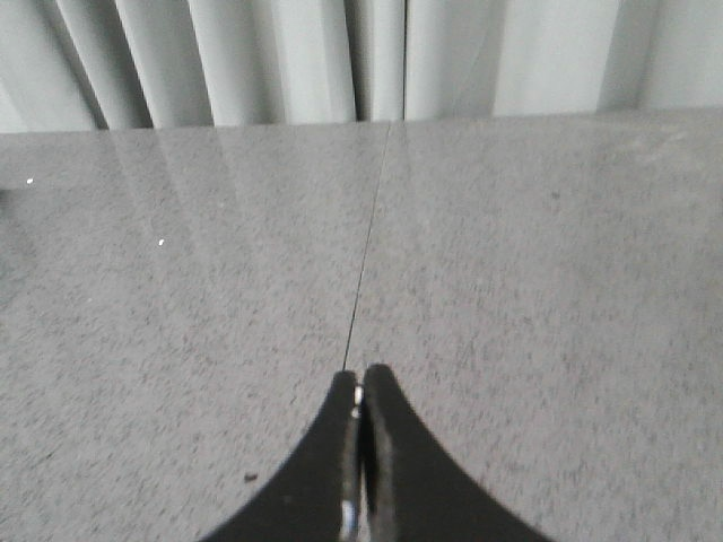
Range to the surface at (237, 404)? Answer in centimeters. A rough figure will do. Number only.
35
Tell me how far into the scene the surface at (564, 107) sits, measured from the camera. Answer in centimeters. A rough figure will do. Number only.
67
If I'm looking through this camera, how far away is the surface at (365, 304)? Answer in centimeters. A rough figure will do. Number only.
42
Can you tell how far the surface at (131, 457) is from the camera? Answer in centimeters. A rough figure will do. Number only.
33
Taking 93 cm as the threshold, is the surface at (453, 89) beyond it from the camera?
nope
